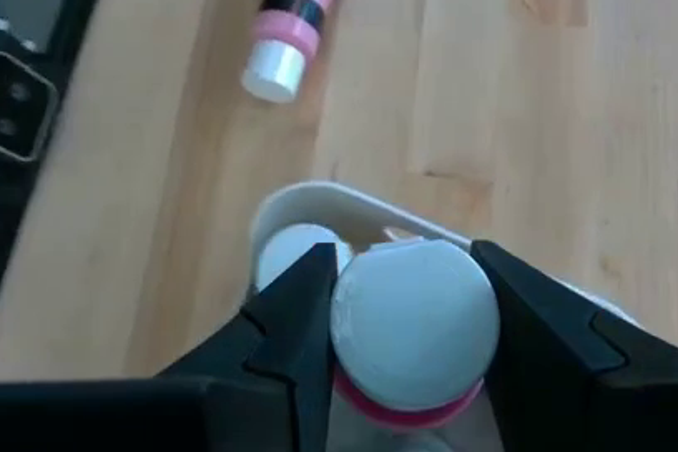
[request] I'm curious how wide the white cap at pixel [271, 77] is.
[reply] 0.027 m
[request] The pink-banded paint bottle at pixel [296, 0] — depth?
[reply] 0.265 m
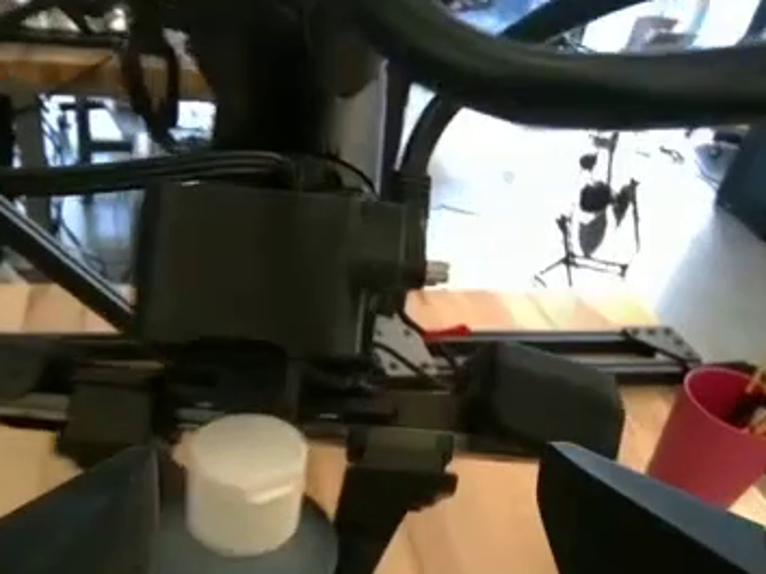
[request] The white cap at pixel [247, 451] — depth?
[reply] 0.157 m
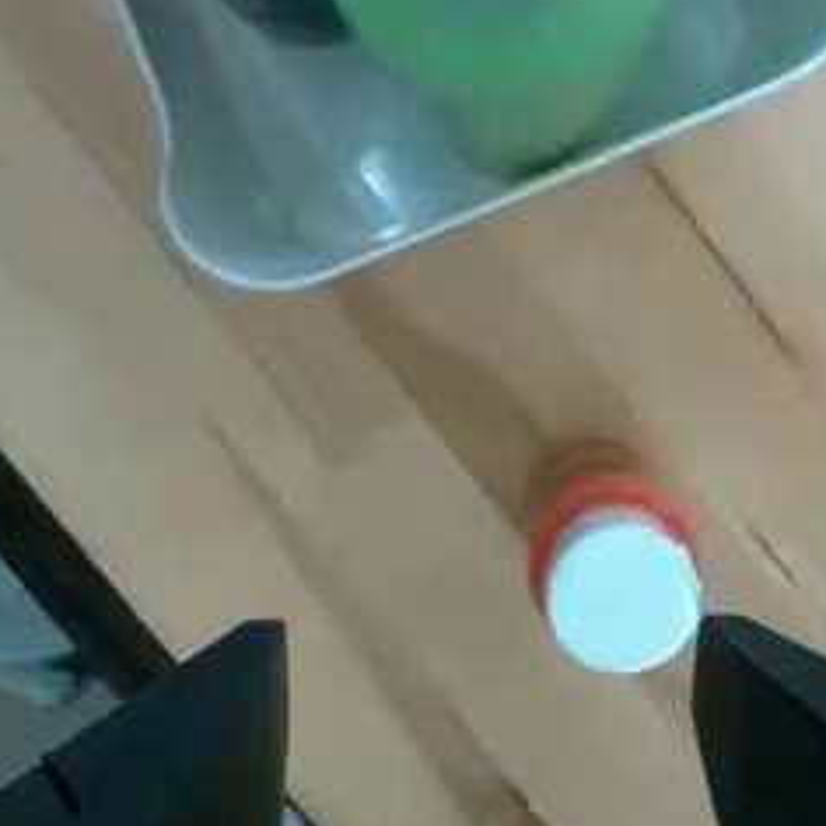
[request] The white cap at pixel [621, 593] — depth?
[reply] 0.199 m
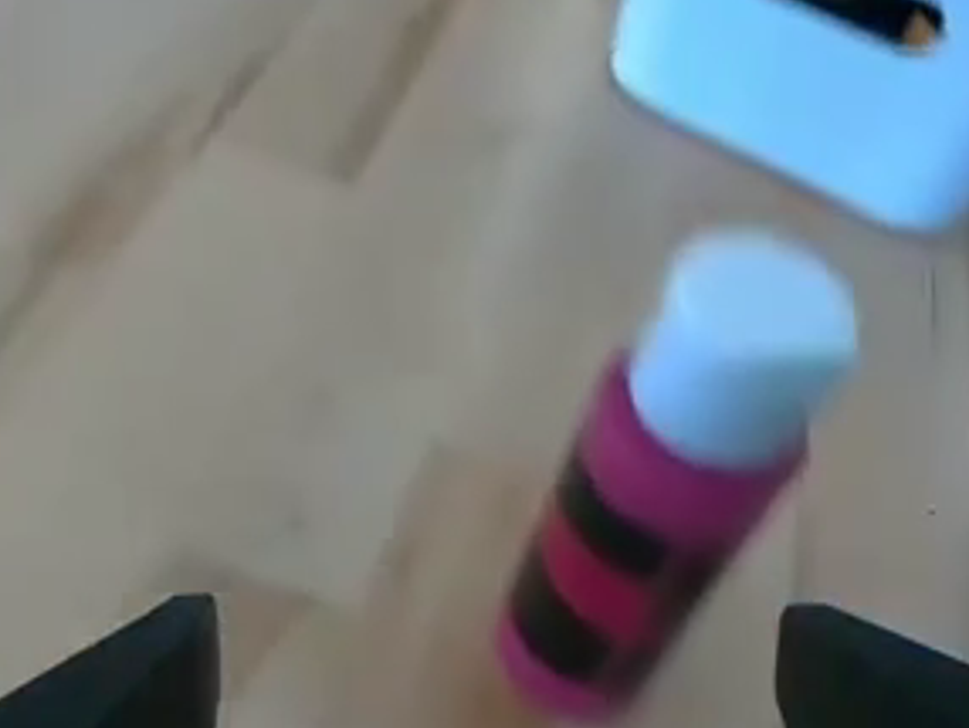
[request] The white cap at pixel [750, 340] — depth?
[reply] 0.147 m
